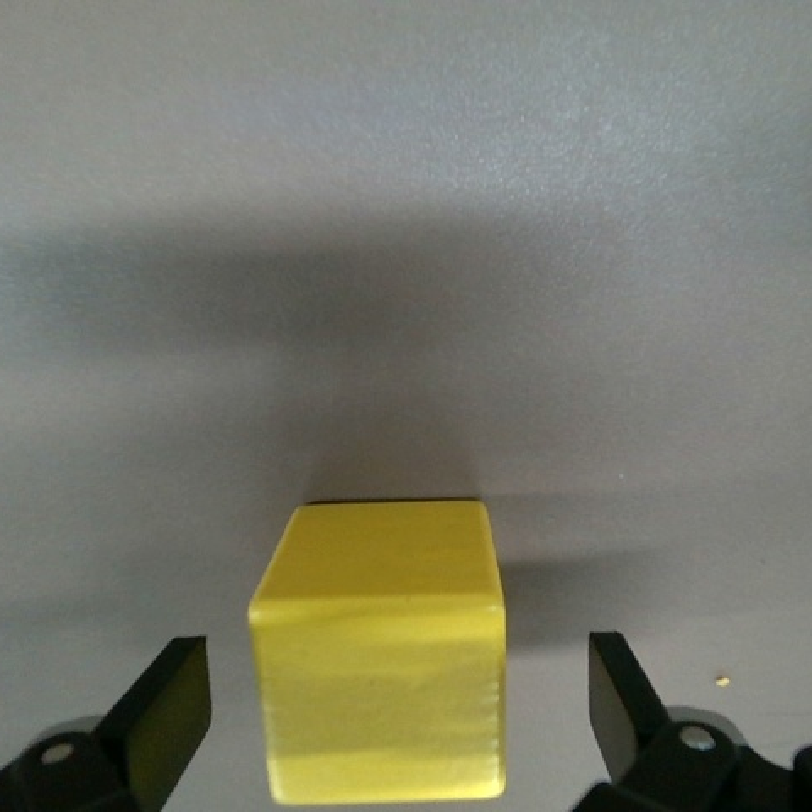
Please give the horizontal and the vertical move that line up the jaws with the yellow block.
Slide 0.002 metres left and 0.025 metres up.

